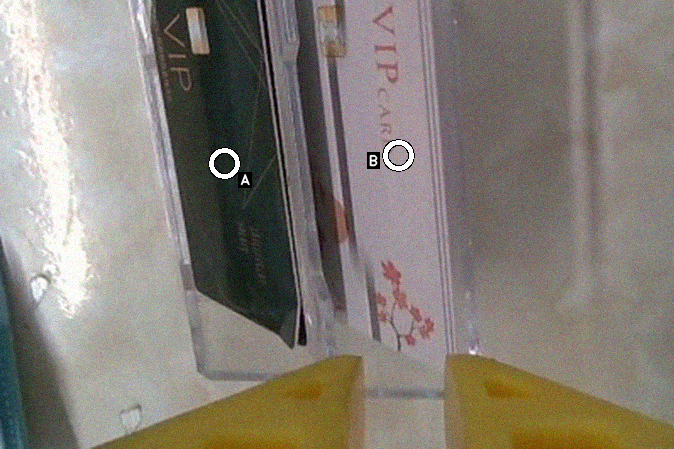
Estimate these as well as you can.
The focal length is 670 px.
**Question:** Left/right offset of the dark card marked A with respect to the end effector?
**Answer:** left by 0.04 metres

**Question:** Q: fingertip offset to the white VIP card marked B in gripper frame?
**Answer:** left by 0.00 metres / up by 0.01 metres / forward by 0.06 metres

